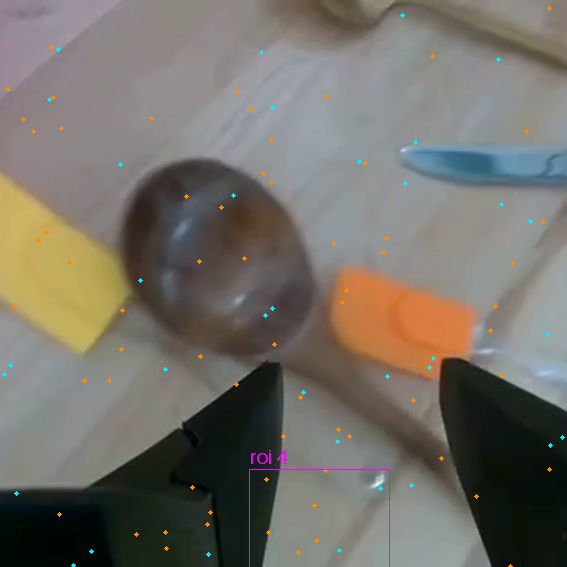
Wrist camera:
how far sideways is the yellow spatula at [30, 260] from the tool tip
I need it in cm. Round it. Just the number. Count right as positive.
-10
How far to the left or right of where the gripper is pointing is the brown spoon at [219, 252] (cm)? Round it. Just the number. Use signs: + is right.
-4
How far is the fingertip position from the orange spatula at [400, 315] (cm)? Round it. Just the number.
9
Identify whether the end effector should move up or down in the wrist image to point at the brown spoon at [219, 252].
up
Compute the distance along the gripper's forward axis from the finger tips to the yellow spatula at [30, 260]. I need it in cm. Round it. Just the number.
6
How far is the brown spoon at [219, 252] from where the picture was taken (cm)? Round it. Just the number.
16
